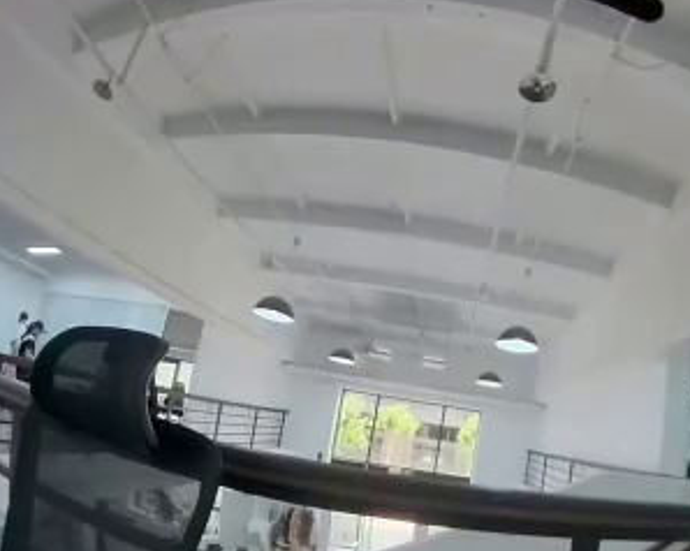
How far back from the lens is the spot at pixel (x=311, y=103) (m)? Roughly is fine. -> around 3.57 m
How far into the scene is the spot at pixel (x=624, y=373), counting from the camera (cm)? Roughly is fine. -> around 302 cm
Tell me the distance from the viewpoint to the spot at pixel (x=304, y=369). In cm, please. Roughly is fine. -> around 602 cm
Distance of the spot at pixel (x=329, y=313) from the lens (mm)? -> around 6286 mm
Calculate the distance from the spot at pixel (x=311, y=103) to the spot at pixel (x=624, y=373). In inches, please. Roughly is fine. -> around 173 in
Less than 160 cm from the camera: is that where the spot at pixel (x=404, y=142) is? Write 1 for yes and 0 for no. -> 0
